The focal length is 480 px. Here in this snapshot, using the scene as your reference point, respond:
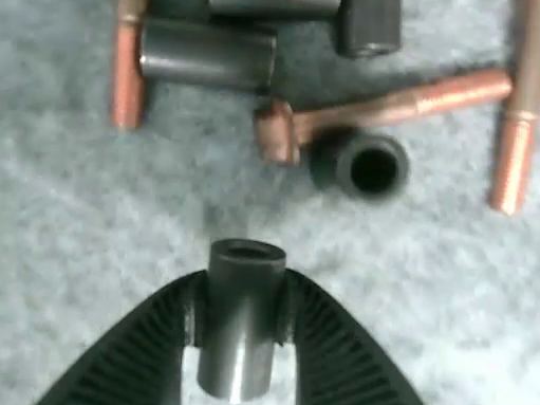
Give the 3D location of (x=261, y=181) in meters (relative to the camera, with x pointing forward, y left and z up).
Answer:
(0.143, 0.003, 0.006)

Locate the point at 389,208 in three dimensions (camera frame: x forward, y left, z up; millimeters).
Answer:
(147, -37, -2)

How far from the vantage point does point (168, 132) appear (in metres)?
0.139

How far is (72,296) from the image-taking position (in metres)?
0.145

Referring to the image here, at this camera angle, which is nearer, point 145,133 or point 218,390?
point 218,390

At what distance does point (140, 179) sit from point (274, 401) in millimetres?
81

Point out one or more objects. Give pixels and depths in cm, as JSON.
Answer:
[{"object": "dark sleeve", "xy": [238, 323], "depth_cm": 11.1}]

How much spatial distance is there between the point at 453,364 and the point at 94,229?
0.121 metres

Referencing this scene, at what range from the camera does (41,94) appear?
13.4cm

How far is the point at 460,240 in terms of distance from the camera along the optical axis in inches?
5.91

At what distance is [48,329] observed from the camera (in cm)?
14.6

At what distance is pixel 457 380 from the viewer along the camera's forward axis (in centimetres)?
15.7

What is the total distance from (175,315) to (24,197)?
0.216 ft

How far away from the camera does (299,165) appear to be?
144mm

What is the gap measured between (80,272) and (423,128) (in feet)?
0.367

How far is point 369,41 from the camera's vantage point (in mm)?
125
